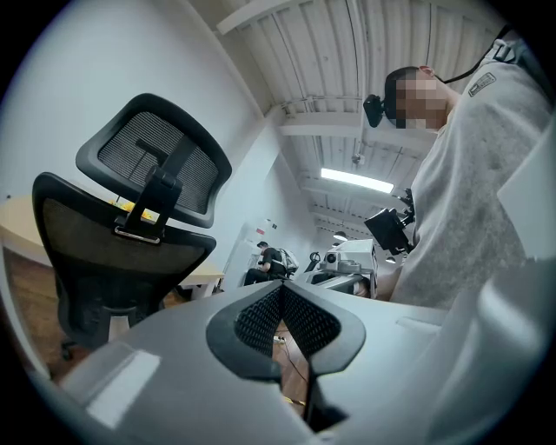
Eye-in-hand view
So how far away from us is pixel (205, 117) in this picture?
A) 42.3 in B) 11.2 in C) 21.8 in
A) 42.3 in
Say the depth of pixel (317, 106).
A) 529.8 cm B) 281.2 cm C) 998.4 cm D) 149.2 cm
D) 149.2 cm
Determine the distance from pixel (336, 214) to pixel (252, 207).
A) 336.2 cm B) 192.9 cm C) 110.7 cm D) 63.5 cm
A) 336.2 cm
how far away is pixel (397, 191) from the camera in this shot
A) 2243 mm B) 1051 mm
A) 2243 mm
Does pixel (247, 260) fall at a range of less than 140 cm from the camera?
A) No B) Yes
A) No
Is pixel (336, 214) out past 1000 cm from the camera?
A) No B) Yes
A) No
